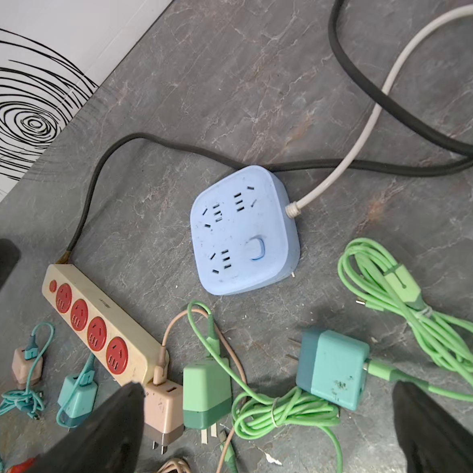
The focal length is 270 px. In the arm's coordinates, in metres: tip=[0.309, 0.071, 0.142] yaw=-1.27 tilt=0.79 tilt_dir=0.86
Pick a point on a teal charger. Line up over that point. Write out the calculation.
Teal charger: at (335, 374)
Where the gripper would land: (343, 345)
Gap right in the image ≈ -0.007 m
Gap up in the image ≈ -0.019 m
Image right, in the arm's axes = (cos(yaw), sin(yaw)) = (cos(-1.27), sin(-1.27)) = (0.296, -0.955)
Image up, in the arm's axes = (-sin(yaw), cos(yaw)) = (0.955, 0.296)
Move = gap right × image right + gap up × image up = -0.007 × (0.296, -0.955) + (-0.019) × (0.955, 0.296) = (-0.020, 0.001) m
Target = tip + move = (0.309, 0.071) + (-0.020, 0.001) = (0.289, 0.072) m
Distance to move = √((-0.020)² + 0.001²) = 0.02002 m
Lined up before the move (within 0.02 m)? 0.02002 ≥ 0.02, so no
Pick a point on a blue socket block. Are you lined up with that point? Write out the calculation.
Blue socket block: at (246, 231)
Where the gripper would land: (343, 345)
Gap right in the image ≈ -0.077 m
Gap up in the image ≈ 0.082 m
Image right, in the arm's axes = (cos(yaw), sin(yaw)) = (cos(-1.27), sin(-1.27)) = (0.296, -0.955)
Image up, in the arm's axes = (-sin(yaw), cos(yaw)) = (0.955, 0.296)
Move = gap right × image right + gap up × image up = -0.077 × (0.296, -0.955) + 0.082 × (0.955, 0.296) = (0.056, 0.098) m
Target = tip + move = (0.309, 0.071) + (0.056, 0.098) = (0.365, 0.169) m
Distance to move = √(0.056² + 0.098²) = 0.113 m
Lined up (within 0.02 m)? 0.113 ≥ 0.02, so no
